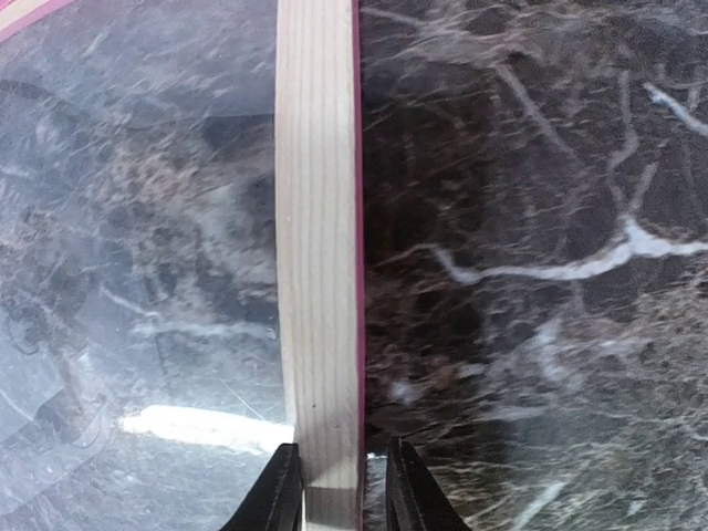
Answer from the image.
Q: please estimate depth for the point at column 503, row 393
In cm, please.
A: I'd estimate 9.6 cm.
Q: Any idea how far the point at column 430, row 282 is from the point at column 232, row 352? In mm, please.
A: About 58 mm.
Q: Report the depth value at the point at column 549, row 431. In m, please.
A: About 0.095 m.
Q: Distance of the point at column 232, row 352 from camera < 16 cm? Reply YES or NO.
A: YES
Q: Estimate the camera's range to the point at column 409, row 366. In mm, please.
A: Maybe 98 mm.
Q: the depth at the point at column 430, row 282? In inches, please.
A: Estimated at 3.7 in.
